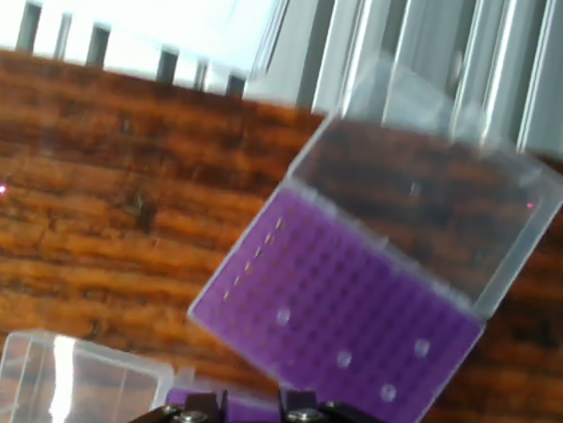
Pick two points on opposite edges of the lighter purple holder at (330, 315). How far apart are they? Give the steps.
Real size ≈ 12.1 cm
Opposite edges: (236, 247), (437, 394)
Apparent size = sqrt((437 - 236)^2 + (394 - 247)^2) = 249 px
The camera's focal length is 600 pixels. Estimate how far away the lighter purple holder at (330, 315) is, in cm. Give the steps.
Depth = focal length * real size / apparent size = 600 * 12.1 / 249 = 29.2 cm
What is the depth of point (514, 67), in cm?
34.1
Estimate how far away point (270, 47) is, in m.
0.338
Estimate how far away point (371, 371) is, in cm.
29.3
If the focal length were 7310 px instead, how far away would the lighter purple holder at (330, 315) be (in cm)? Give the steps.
Depth = focal length * real size / apparent size = 7310 * 12.1 / 249 = 355.2 cm
